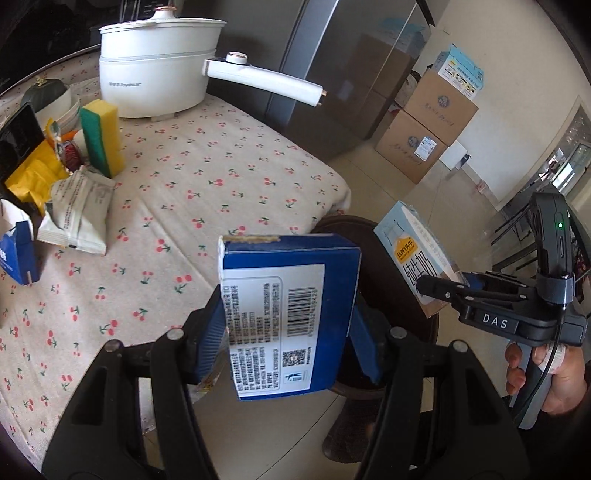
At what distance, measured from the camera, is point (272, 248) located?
0.08 metres

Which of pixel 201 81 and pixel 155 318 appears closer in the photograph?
pixel 155 318

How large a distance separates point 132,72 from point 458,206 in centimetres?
174.0

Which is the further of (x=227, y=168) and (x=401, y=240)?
(x=227, y=168)

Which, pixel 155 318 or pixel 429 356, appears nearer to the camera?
pixel 429 356

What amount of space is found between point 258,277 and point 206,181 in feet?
0.67

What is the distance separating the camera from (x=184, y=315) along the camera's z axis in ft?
0.52

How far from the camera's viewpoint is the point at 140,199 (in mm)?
208

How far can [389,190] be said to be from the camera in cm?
96.1

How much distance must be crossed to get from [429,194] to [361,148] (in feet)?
1.62

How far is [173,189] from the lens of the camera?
0.758 ft

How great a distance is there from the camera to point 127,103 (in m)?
0.25

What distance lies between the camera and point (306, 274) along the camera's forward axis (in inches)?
3.34

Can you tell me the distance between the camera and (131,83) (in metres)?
0.23

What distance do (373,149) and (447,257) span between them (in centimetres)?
115.0

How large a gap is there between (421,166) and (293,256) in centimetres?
127.3

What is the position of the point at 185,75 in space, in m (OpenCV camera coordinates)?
(-0.157, -0.249, 0.269)

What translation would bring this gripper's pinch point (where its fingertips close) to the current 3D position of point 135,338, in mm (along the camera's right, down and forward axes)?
(-115, 46, 1)

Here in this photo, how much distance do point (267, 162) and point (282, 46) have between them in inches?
11.85

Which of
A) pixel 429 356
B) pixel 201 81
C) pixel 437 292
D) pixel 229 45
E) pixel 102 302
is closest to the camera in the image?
pixel 429 356

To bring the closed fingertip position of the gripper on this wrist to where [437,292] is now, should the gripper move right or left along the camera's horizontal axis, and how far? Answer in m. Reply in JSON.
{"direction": "right", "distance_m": 0.134}

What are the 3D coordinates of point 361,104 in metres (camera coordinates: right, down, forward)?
(0.273, -0.460, 0.688)

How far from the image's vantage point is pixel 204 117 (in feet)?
1.12

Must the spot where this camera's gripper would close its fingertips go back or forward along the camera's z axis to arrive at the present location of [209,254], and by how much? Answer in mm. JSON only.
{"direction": "forward", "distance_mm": 67}

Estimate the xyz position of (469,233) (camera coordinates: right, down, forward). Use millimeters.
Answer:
(1161, 3, 1086)

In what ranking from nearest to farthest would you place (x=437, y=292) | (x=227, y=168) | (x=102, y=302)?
1. (x=102, y=302)
2. (x=437, y=292)
3. (x=227, y=168)

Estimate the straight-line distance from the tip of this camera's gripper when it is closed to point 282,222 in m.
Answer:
0.12
